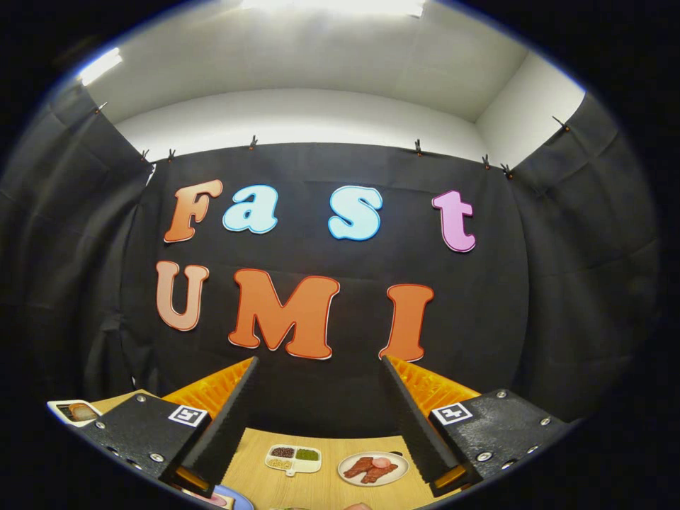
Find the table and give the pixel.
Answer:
(316, 489)

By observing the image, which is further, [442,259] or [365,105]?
[365,105]

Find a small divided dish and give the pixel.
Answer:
[293, 458]

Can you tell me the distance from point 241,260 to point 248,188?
1.163 feet

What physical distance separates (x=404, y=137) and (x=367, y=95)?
0.84 metres

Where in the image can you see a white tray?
[74,411]

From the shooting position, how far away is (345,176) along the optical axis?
2.860 ft

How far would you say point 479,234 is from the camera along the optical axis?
798 millimetres

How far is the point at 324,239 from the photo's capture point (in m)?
0.79

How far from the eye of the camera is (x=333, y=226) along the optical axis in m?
0.80

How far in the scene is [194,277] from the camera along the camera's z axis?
0.78 metres

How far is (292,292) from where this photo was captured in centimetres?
73.5

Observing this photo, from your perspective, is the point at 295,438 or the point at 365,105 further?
the point at 365,105

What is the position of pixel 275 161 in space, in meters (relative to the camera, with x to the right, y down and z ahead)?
(-0.277, -0.475, 0.921)

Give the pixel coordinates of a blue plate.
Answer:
(239, 501)

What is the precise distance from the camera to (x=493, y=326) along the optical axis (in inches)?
27.28

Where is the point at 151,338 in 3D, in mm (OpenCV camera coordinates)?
(-893, 455, 768)

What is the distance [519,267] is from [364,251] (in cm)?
67.9

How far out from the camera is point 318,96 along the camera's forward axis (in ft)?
6.18

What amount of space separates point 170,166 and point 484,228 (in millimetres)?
1626

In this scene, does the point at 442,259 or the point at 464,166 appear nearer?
the point at 442,259
